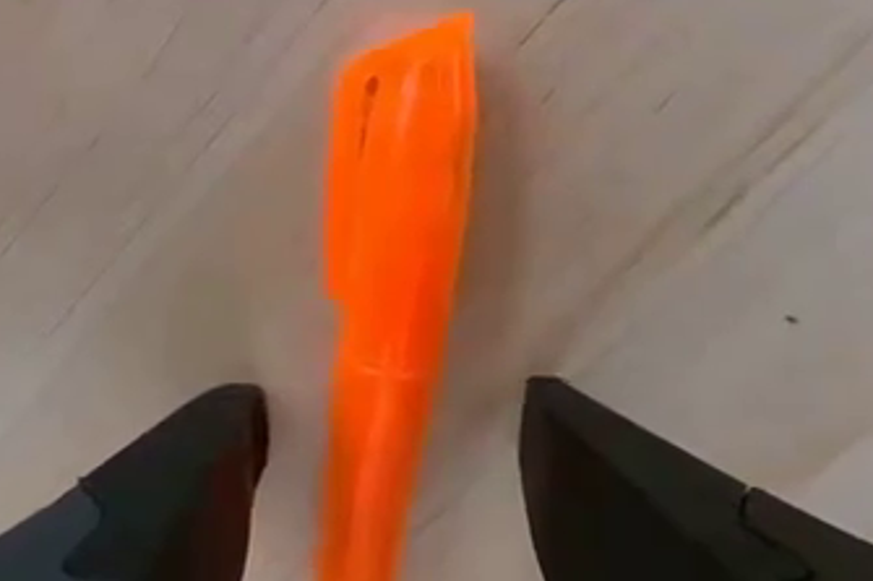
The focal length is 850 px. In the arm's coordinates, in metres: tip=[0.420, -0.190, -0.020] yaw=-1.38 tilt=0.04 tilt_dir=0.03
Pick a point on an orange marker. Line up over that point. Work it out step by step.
Orange marker: at (402, 136)
Where the gripper would land: (396, 423)
Error right in the picture ≈ -0.002 m
Error up in the picture ≈ 0.039 m
Picture right, in the arm's axes = (cos(yaw), sin(yaw)) = (cos(-1.38), sin(-1.38)) = (0.190, -0.982)
Picture up, in the arm's axes = (-sin(yaw), cos(yaw)) = (0.982, 0.190)
Move = error right × picture right + error up × picture up = -0.002 × (0.190, -0.982) + 0.039 × (0.982, 0.190) = (0.038, 0.009) m
New position = tip + move = (0.420, -0.190) + (0.038, 0.009) = (0.458, -0.181) m
Length of the move = √(0.038² + 0.009²) = 0.039 m
Lined up to begin with (within 0.02 m)? 0.039 ≥ 0.02, so no
